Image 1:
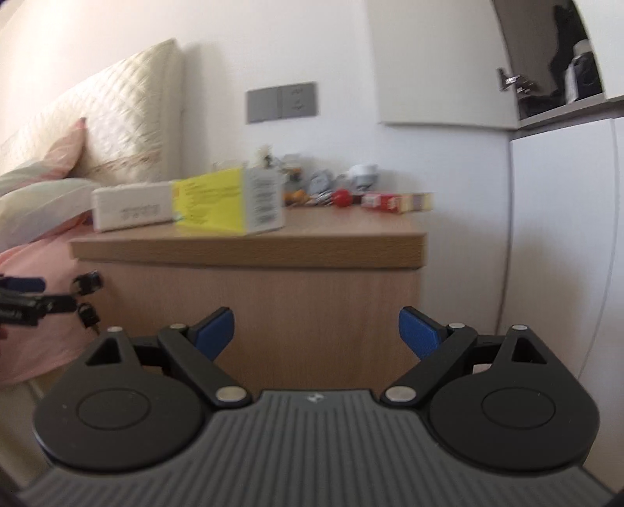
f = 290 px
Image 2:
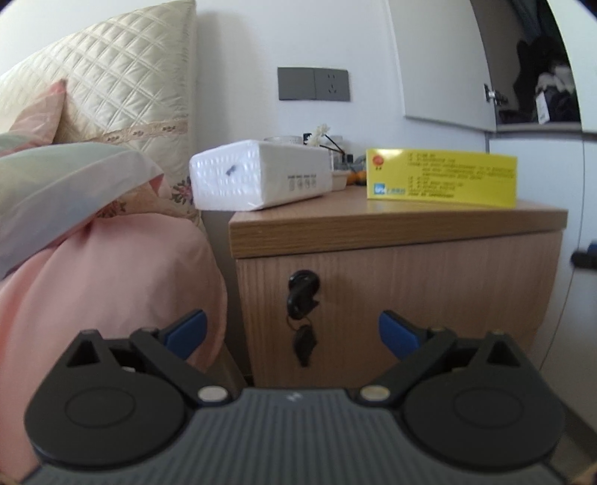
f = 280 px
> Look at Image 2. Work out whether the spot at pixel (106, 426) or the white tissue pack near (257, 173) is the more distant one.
The white tissue pack near (257, 173)
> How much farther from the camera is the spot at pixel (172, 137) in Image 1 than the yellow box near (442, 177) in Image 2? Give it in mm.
394 millimetres
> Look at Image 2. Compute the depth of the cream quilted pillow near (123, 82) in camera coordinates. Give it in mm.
373 millimetres
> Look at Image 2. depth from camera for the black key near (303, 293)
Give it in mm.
174 millimetres
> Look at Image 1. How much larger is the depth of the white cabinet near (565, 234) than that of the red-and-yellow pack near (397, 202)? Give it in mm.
52 millimetres
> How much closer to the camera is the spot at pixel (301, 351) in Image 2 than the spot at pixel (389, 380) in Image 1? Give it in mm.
40 millimetres
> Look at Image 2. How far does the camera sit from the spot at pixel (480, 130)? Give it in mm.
650 millimetres
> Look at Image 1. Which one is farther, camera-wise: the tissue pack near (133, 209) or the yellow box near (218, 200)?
The tissue pack
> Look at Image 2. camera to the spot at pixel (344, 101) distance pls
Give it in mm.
583 millimetres
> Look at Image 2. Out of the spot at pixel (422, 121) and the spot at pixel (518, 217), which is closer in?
The spot at pixel (518, 217)
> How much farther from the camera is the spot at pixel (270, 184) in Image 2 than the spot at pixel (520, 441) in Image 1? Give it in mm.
182 millimetres
